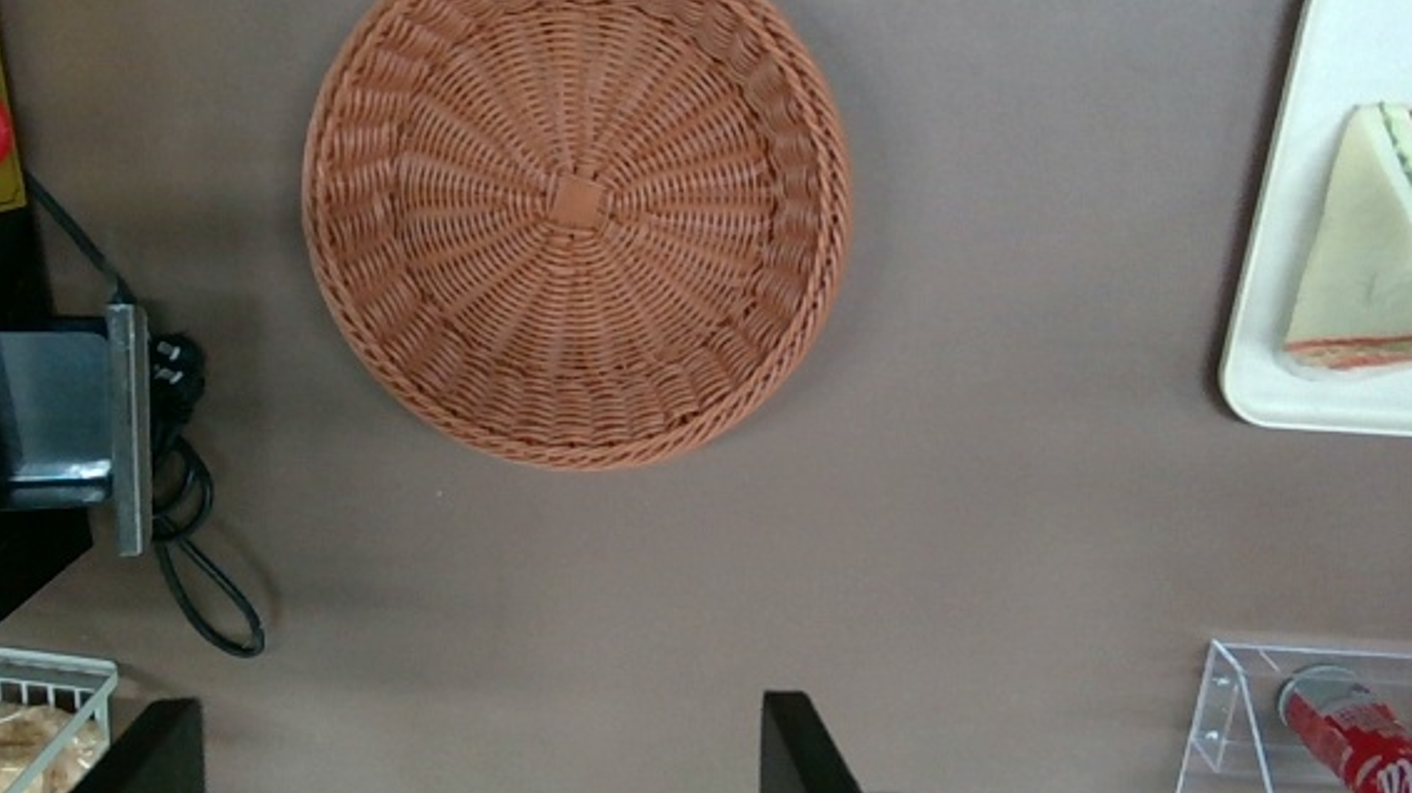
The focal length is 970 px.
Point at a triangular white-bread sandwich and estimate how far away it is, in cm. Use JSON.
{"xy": [1353, 300], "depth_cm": 53.2}
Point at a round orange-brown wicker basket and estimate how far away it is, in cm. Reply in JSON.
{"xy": [577, 188], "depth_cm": 54.8}
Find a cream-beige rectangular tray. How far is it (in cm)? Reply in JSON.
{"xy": [1353, 38], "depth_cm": 51.2}
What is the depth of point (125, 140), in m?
0.577
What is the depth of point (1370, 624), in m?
0.604
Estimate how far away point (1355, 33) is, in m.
0.511
